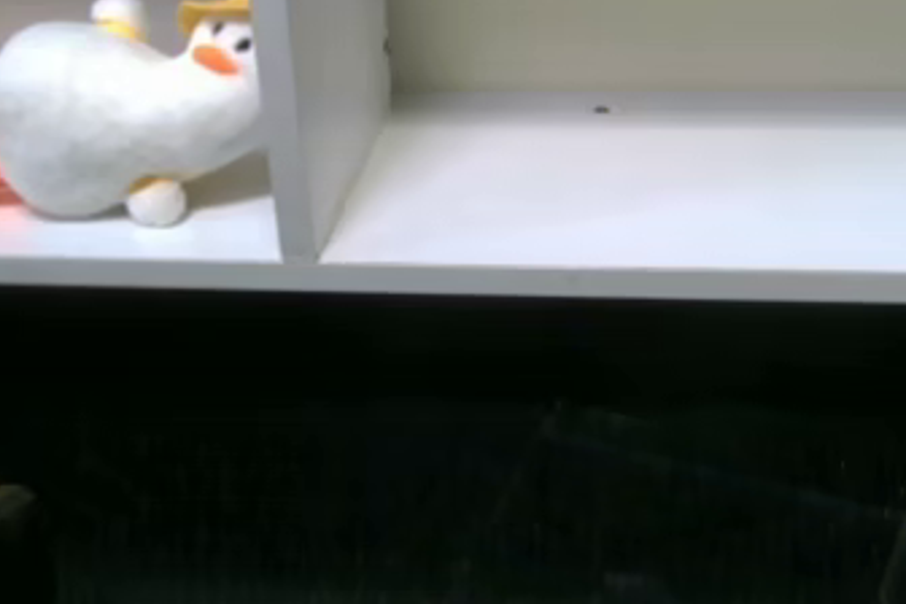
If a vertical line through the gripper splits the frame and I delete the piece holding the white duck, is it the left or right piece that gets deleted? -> Left.
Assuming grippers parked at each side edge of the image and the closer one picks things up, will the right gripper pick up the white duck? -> No.
